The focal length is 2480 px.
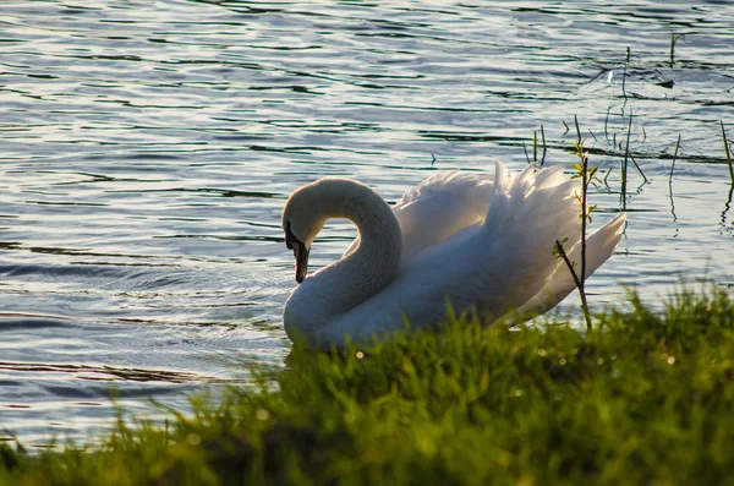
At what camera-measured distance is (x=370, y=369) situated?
9.41 m

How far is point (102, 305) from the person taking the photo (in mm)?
15805

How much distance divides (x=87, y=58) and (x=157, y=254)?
12483mm

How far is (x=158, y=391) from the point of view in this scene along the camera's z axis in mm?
12953

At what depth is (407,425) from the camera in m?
7.90

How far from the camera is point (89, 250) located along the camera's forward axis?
1778cm

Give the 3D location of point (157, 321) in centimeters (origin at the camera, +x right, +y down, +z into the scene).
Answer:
(-130, 49, 1534)

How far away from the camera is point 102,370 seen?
13.5 meters

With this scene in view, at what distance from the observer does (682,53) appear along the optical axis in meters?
31.0

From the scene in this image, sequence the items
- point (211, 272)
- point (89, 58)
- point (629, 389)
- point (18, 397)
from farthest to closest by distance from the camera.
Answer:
point (89, 58) > point (211, 272) > point (18, 397) > point (629, 389)

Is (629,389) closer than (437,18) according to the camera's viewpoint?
Yes

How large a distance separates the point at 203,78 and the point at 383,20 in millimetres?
7471

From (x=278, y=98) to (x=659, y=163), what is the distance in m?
5.88

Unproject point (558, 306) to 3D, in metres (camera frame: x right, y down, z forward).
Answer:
(1.12, 0.37, 14.52)

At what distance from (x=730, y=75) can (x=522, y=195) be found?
48.8ft

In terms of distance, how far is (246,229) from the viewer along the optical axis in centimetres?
1911

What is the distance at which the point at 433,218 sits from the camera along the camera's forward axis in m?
15.0

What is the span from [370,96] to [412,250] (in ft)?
39.0

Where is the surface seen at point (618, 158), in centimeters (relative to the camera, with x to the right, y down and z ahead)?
(228, -77, 2248)

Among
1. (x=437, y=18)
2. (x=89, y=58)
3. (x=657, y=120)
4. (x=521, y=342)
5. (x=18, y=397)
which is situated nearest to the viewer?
(x=521, y=342)

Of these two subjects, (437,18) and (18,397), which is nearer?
(18,397)

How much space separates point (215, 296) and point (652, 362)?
25.7 feet

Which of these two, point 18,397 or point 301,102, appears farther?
point 301,102
